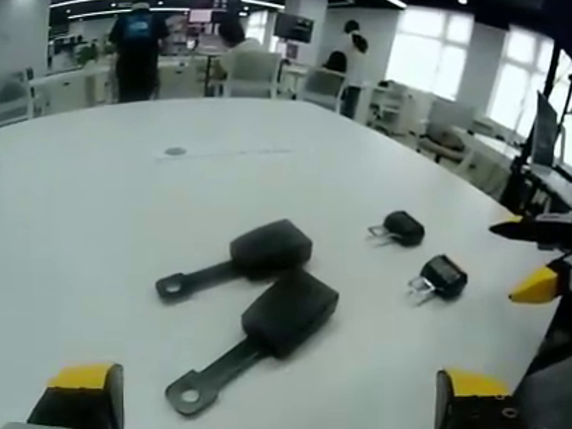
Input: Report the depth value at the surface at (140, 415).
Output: 14 cm
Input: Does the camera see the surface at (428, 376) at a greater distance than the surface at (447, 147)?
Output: no
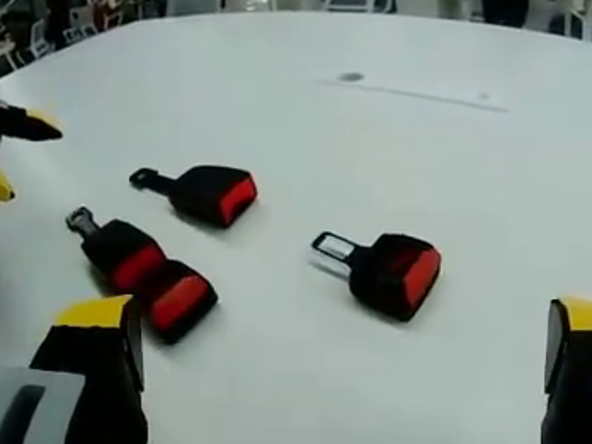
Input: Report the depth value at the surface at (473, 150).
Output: 35 cm
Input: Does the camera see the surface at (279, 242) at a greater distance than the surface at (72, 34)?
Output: no
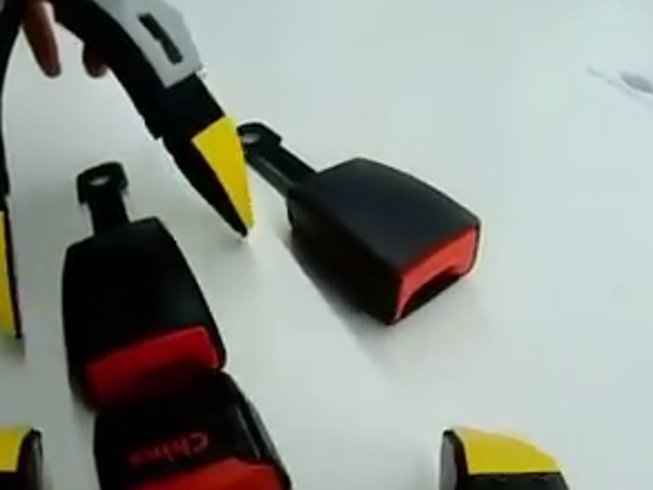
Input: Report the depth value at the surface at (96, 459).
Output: 11 cm
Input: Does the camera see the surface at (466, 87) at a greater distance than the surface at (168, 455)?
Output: yes
